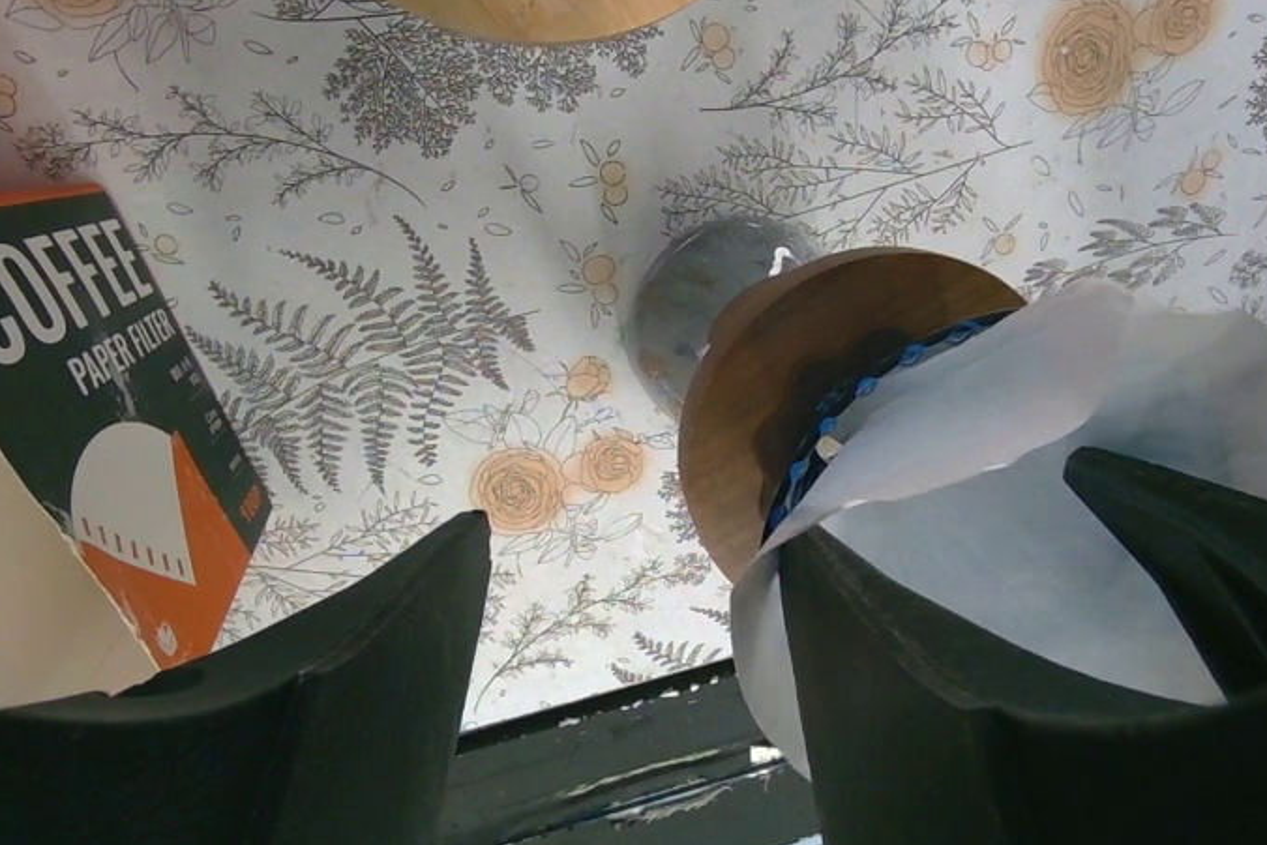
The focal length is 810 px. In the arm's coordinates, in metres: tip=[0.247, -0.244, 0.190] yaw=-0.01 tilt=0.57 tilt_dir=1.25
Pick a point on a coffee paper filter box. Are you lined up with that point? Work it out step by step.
Coffee paper filter box: pixel (60, 499)
Spot straight below the gripper: (551, 322)
Error right in the picture ≈ -0.128 m
Error up in the picture ≈ -0.013 m
Picture right, in the arm's axes = (cos(yaw), sin(yaw)) = (cos(-0.01), sin(-0.01)) = (1.000, -0.010)
Picture up, in the arm's axes = (-sin(yaw), cos(yaw)) = (0.010, 1.000)
Move = error right × picture right + error up × picture up = -0.128 × (1.000, -0.010) + (-0.013) × (0.010, 1.000) = (-0.128, -0.012) m
Goal = tip + move = (0.247, -0.244) + (-0.128, -0.012) = (0.119, -0.256) m
Distance to move = √((-0.128)² + (-0.012)²) = 0.129 m
Lined up (within 0.02 m)? 0.129 ≥ 0.02, so no
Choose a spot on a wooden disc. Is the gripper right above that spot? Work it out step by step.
Wooden disc: pixel (799, 321)
Spot straight below the gripper: (551, 322)
Error right in the picture ≈ 0.046 m
Error up in the picture ≈ 0.028 m
Picture right, in the arm's axes = (cos(yaw), sin(yaw)) = (cos(-0.01), sin(-0.01)) = (1.000, -0.010)
Picture up, in the arm's axes = (-sin(yaw), cos(yaw)) = (0.010, 1.000)
Move = error right × picture right + error up × picture up = 0.046 × (1.000, -0.010) + 0.028 × (0.010, 1.000) = (0.046, 0.028) m
Goal = tip + move = (0.247, -0.244) + (0.046, 0.028) = (0.293, -0.216) m
Distance to move = √(0.046² + 0.028²) = 0.054 m
Lined up (within 0.02 m)? 0.054 ≥ 0.02, so no
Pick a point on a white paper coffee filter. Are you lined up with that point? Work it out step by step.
White paper coffee filter: pixel (1207, 398)
Spot straight below the gripper: (551, 322)
Error right in the picture ≈ 0.095 m
Error up in the picture ≈ 0.027 m (as if seen from straight overhead; perspective puts the point's pixel below the landing spot)
Picture right, in the arm's axes = (cos(yaw), sin(yaw)) = (cos(-0.01), sin(-0.01)) = (1.000, -0.010)
Picture up, in the arm's axes = (-sin(yaw), cos(yaw)) = (0.010, 1.000)
Move = error right × picture right + error up × picture up = 0.095 × (1.000, -0.010) + 0.027 × (0.010, 1.000) = (0.095, 0.026) m
Goal = tip + move = (0.247, -0.244) + (0.095, 0.026) = (0.342, -0.218) m
Distance to move = √(0.095² + 0.026²) = 0.098 m
Lined up (within 0.02 m)? 0.098 ≥ 0.02, so no
